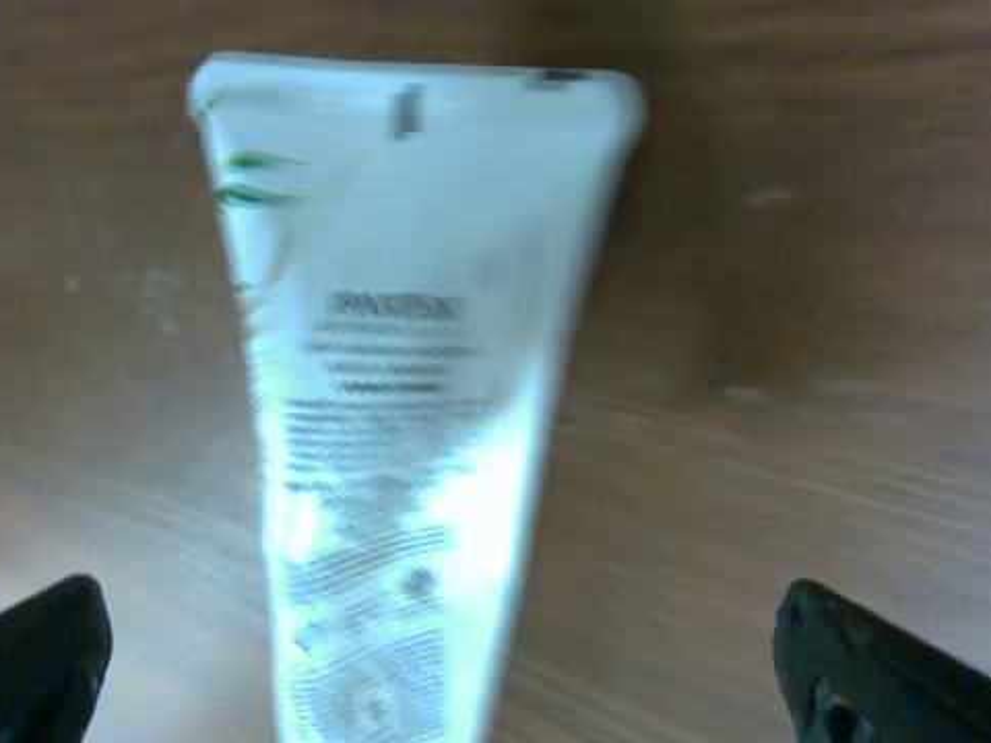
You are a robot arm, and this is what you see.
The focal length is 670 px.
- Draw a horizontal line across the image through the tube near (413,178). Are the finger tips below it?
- Yes
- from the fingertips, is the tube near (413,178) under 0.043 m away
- No
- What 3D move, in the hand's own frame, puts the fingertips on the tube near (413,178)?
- Left by 0.004 m / up by 0.053 m / forward by 0.044 m
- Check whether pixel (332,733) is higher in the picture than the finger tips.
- No
